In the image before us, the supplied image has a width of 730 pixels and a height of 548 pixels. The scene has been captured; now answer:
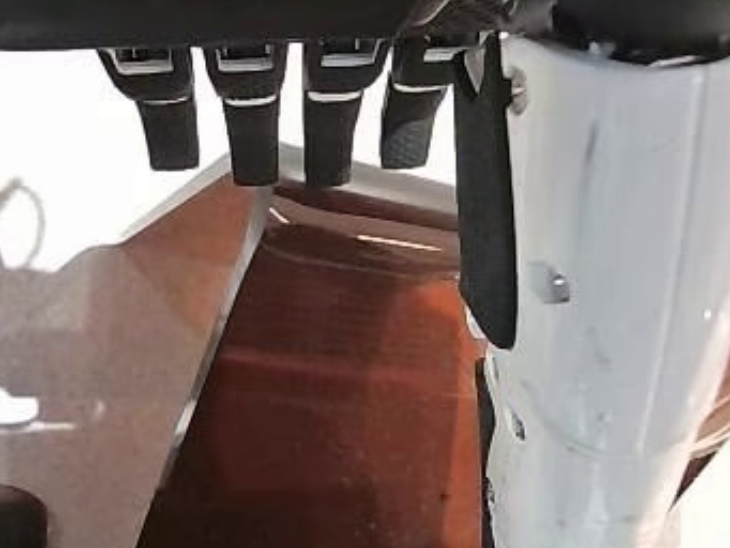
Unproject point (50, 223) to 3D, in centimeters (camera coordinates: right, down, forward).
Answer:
(-24.6, -3.9, 51.6)

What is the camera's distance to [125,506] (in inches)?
19.76

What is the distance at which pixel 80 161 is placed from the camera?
536 millimetres

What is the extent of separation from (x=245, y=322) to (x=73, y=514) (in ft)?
1.09

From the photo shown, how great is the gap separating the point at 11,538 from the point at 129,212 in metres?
0.25

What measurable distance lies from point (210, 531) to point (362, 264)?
6.09 inches

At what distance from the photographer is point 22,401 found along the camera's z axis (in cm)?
48.4

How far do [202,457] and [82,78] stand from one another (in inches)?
15.83

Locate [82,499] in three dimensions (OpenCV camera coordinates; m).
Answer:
(-0.203, 0.162, 0.490)

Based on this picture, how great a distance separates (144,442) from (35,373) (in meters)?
0.10

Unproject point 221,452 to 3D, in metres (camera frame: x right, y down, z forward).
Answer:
(-0.059, 0.072, 0.282)

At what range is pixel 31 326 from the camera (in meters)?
0.49

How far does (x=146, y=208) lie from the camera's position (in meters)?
0.55

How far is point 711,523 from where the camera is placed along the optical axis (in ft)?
2.33

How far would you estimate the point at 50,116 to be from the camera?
0.53 meters

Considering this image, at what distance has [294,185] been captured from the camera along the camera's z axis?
21.2 centimetres

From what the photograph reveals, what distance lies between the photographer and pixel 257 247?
22.0cm
